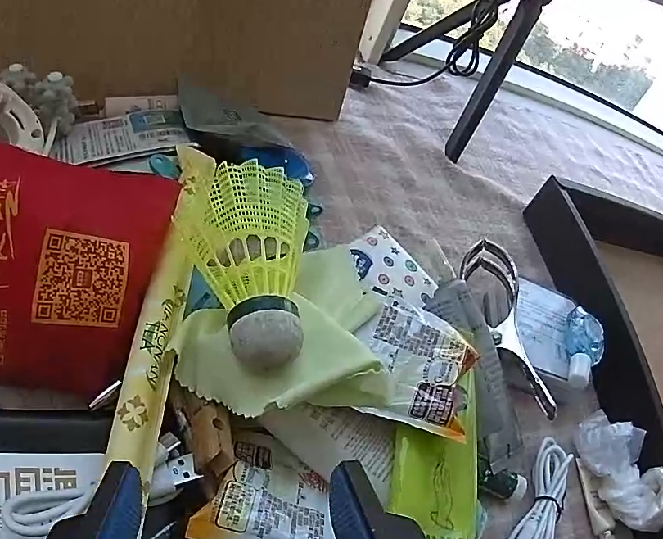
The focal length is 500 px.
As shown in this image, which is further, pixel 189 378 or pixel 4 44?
pixel 4 44

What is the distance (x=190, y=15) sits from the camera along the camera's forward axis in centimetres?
28.6

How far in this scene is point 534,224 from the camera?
38.5cm

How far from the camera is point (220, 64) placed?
12.44 inches

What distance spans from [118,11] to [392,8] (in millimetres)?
254

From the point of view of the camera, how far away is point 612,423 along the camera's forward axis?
29.3 cm

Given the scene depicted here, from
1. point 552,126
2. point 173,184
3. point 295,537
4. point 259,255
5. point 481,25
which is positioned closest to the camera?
point 295,537

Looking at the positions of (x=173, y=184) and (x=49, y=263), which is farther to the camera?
(x=173, y=184)

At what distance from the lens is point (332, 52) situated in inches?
13.32

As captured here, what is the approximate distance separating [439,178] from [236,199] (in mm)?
231

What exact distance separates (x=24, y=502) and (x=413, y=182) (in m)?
0.317

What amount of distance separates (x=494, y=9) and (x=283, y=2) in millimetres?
190

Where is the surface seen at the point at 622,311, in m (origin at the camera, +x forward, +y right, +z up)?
(0.299, 0.198, -0.021)

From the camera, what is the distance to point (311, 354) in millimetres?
179

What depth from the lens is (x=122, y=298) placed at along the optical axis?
18.2cm

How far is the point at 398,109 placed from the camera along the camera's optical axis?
42.4 cm

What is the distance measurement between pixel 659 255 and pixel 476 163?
25.1 cm

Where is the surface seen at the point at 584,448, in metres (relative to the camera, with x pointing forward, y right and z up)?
(0.267, 0.159, -0.101)

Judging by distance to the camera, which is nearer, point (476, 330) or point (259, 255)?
point (259, 255)

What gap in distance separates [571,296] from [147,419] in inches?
12.03

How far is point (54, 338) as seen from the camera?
16.8 centimetres

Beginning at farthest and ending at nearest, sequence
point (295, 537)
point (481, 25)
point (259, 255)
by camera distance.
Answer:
point (481, 25) > point (259, 255) > point (295, 537)

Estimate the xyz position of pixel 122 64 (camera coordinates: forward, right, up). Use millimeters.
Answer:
(290, -129, 139)
